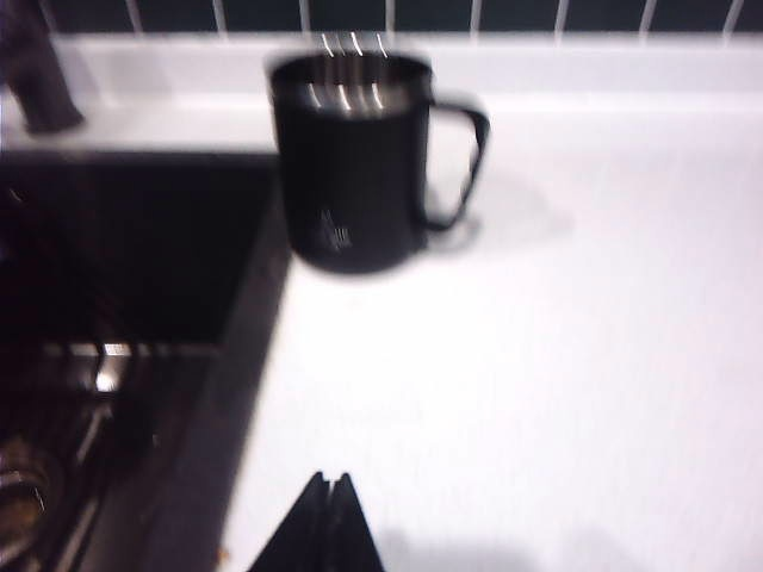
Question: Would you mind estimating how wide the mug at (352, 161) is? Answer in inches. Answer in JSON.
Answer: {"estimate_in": 4}

